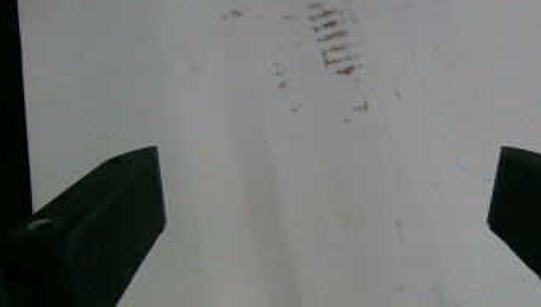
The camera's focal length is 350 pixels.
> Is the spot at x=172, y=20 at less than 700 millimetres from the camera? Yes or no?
yes
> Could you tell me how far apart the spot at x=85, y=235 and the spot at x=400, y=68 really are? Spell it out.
two hundred seventy-five millimetres
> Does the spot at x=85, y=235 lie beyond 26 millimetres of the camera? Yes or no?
yes
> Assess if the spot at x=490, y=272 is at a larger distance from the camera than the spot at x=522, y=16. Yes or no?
no
